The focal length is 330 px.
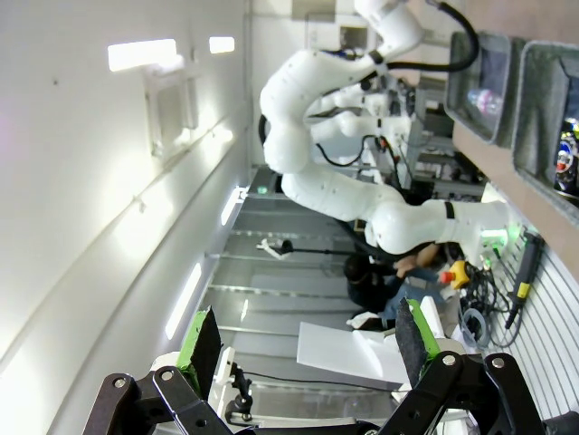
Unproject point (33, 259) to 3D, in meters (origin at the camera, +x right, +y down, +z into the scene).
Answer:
(-1.317, 0.164, 1.349)

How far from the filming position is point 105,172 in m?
1.980

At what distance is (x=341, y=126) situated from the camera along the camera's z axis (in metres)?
1.826

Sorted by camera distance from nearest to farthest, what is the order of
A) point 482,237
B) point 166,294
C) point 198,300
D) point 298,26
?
point 482,237, point 166,294, point 198,300, point 298,26

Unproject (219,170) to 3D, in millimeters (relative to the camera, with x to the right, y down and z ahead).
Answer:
(-922, -767, 4371)

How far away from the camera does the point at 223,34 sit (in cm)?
403.5

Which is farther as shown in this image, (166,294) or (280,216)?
(280,216)

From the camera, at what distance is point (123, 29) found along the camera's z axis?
1898 millimetres

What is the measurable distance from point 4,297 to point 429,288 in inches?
123.35

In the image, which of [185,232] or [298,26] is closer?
[185,232]

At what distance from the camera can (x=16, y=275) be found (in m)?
1.228

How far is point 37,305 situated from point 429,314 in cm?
185.1

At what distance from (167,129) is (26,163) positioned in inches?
67.03

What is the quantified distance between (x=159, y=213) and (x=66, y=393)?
1.712 m

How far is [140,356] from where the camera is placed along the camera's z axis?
2.424m

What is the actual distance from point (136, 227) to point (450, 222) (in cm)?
226.6

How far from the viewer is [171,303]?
305.5 centimetres

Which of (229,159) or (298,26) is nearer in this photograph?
(229,159)

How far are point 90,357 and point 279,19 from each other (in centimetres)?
582.1

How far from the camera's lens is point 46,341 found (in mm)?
1406

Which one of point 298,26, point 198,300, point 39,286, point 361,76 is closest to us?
point 361,76

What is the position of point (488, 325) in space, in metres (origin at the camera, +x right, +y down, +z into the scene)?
(0.601, 0.292, 0.834)

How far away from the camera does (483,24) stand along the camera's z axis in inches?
23.79
